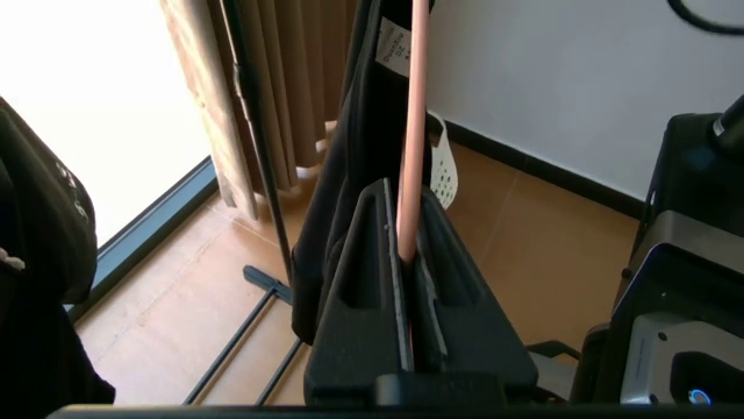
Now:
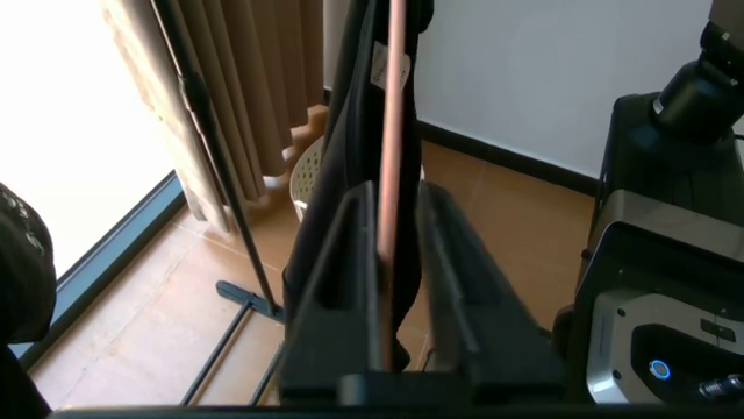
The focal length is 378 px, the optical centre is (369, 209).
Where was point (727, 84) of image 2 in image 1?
out of view
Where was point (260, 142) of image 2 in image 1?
[297, 133]
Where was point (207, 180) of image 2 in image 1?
[241, 168]
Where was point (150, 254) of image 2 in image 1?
[183, 233]
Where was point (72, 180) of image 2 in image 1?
[118, 157]
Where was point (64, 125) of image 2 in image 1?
[116, 103]
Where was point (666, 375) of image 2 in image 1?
[707, 407]
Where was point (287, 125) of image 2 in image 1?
[323, 118]
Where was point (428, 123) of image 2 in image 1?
[464, 128]
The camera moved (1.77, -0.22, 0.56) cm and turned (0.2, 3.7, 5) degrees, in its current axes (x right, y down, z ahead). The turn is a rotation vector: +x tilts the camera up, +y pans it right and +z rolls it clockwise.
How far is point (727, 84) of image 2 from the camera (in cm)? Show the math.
Same point in image 1: out of view, so can't triangulate
Depth ≈ 42.2 cm
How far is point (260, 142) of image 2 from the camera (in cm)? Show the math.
Same point in image 1: (297, 133)
Lens distortion: small
With the camera's turn undone = (297, 133) rotated by (-0.2, -3.7, -5) degrees = (265, 141)
Parallax in x = 265 - 260 = 5 px, too small to triangulate
Depth ≈ 126.3 cm
